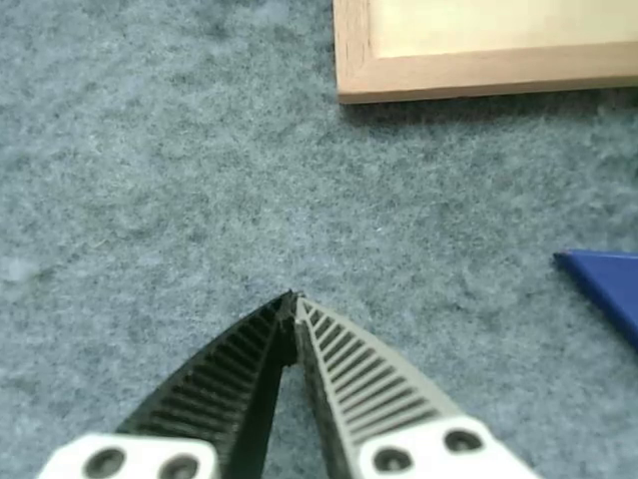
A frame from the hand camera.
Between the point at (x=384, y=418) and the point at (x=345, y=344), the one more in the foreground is the point at (x=384, y=418).
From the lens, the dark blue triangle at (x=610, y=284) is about 0.117 m away.
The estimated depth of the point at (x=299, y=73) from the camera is 0.135 m.
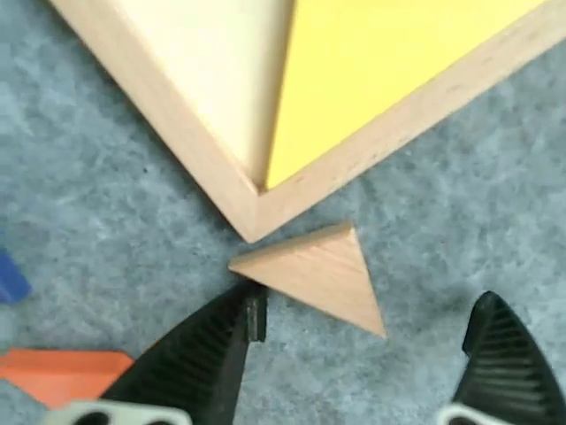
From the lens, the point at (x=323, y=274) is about 0.104 m away.
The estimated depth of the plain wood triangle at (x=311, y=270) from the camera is 0.103 m.
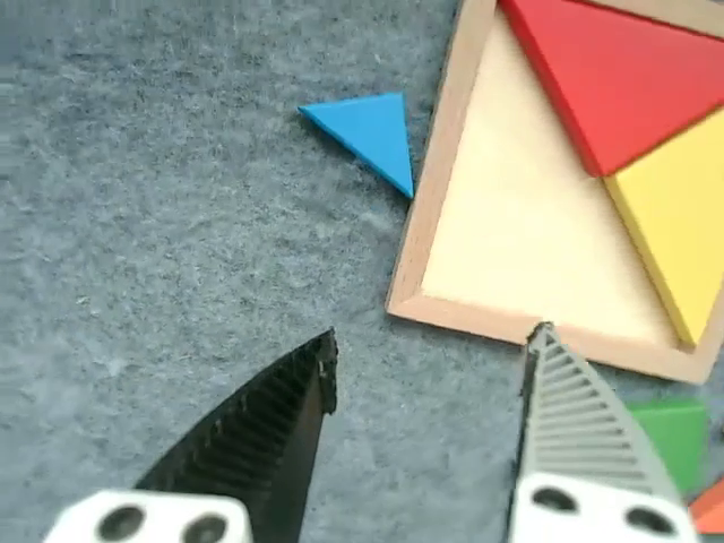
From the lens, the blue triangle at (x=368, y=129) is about 0.166 m away.
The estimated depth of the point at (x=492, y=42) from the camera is 0.166 m.
